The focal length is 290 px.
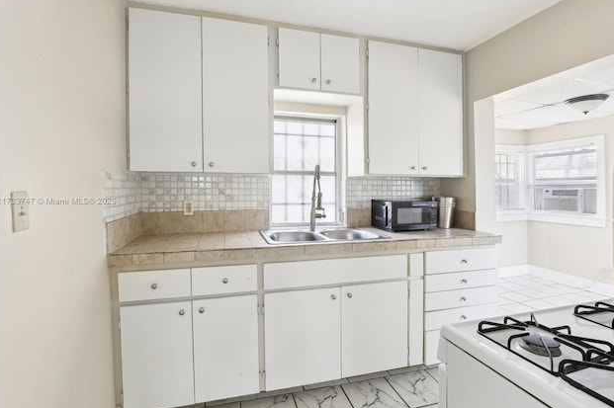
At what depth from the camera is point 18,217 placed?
0.85 meters

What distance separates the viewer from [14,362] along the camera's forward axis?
0.83 metres

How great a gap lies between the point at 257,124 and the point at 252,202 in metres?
0.65

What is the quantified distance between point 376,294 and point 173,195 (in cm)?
162

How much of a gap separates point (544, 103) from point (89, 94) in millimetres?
3722

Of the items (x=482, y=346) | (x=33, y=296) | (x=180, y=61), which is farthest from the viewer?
(x=180, y=61)

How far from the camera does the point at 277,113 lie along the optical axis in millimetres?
2490

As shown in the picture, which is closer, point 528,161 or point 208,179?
point 208,179

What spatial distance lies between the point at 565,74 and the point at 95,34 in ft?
8.73

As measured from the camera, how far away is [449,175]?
2.47 meters

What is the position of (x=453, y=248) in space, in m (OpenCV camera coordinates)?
(1.02, 0.31, 2.07)

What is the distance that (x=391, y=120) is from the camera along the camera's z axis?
2.30 meters

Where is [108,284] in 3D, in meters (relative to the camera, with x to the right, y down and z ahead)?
(-1.03, 0.41, 1.53)

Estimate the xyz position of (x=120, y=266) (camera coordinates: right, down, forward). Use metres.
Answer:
(-0.98, 0.33, 1.55)

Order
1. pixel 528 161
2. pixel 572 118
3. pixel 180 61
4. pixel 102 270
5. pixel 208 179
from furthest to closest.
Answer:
pixel 528 161 → pixel 572 118 → pixel 208 179 → pixel 180 61 → pixel 102 270

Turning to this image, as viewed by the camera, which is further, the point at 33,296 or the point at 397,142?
the point at 397,142

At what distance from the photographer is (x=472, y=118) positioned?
2.44 meters

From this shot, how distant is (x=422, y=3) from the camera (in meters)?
1.84

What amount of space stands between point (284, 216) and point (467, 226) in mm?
1547

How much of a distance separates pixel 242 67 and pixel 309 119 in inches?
32.4

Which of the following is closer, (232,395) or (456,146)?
(232,395)

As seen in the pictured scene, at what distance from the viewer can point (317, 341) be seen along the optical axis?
1823 mm

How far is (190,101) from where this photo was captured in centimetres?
189
